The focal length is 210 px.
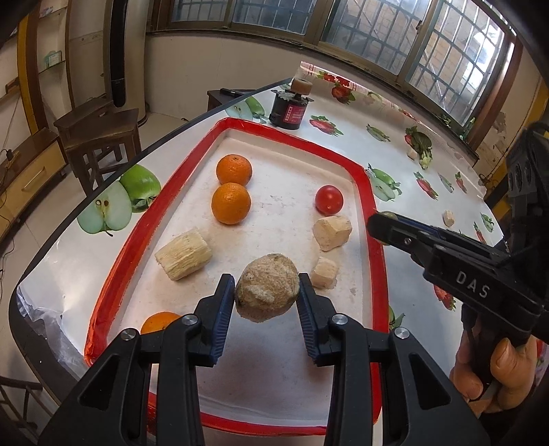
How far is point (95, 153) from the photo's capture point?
3.613 ft

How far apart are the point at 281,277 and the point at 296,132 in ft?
0.998

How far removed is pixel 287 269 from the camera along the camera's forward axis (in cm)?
11.1

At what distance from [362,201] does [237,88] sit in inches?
58.09

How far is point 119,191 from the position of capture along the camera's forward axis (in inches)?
6.55

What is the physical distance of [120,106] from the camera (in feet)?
4.046

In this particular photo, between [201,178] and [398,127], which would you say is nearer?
[201,178]

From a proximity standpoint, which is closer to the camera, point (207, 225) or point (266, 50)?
point (207, 225)

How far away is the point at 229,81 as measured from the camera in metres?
1.285

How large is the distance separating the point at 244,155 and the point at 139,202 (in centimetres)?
13.9

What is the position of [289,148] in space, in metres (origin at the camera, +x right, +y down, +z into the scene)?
(0.035, -0.102, 0.269)

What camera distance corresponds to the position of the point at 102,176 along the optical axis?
0.991m

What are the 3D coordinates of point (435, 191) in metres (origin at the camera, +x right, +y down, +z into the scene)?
(0.403, -0.078, 0.372)

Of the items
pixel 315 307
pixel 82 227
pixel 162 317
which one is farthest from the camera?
pixel 82 227

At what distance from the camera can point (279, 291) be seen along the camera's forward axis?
10.2 centimetres

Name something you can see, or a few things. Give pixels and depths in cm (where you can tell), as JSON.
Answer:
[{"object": "red tomato", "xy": [329, 199], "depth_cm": 20.9}, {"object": "red-rimmed tray", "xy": [375, 240]}, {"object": "rough tan fruit", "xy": [267, 286], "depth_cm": 10.2}, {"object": "table", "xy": [429, 206], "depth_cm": 32.0}]

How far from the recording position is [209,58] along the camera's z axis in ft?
3.835

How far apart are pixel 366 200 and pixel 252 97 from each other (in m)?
0.267
